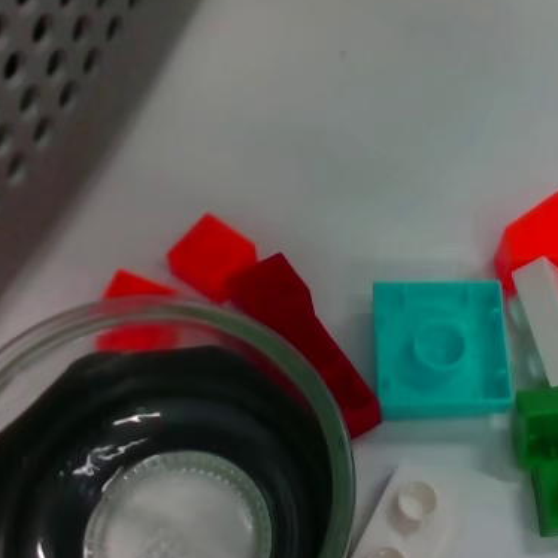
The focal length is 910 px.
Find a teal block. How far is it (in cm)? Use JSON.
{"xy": [440, 331], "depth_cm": 21.7}
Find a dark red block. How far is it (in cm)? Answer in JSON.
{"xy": [267, 291], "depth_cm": 21.7}
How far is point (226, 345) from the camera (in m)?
0.197
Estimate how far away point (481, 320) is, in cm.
21.9
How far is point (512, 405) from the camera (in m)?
0.213
